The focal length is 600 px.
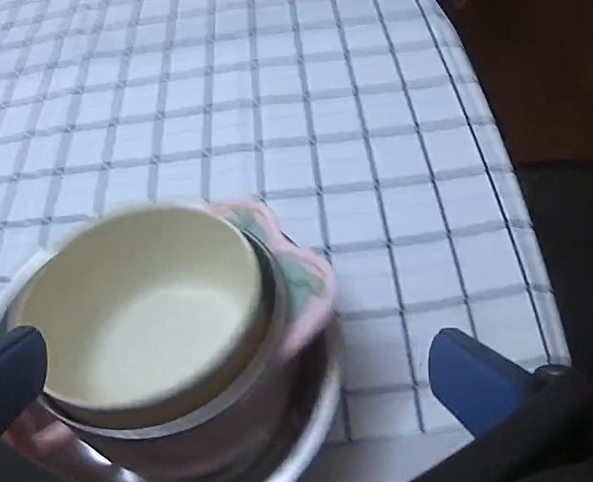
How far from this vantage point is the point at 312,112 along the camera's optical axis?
43.6 cm

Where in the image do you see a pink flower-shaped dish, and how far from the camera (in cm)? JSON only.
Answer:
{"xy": [304, 283], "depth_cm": 26.1}

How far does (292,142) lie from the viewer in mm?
420

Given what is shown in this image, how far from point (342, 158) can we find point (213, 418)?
0.789 ft

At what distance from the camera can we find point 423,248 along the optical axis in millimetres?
361

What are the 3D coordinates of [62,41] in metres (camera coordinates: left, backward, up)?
(0.225, -0.526, 0.192)

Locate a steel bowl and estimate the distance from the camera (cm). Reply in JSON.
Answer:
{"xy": [300, 417], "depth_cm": 25.8}

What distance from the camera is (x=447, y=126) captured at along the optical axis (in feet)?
1.371

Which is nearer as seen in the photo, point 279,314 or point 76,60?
point 279,314

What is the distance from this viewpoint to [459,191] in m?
0.383

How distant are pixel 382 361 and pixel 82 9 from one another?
468 millimetres

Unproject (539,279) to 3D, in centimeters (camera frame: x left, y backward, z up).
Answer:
(-14.6, -33.9, -2.5)

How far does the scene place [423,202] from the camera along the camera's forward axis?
0.381m

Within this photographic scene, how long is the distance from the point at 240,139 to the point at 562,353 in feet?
0.859

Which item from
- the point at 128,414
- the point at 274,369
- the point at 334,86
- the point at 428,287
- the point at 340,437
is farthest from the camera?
the point at 334,86

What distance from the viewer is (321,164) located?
407 mm

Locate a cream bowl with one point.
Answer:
[145,310]

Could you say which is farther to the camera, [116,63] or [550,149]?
[550,149]

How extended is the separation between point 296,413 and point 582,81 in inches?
61.36

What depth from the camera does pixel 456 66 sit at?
17.87 inches
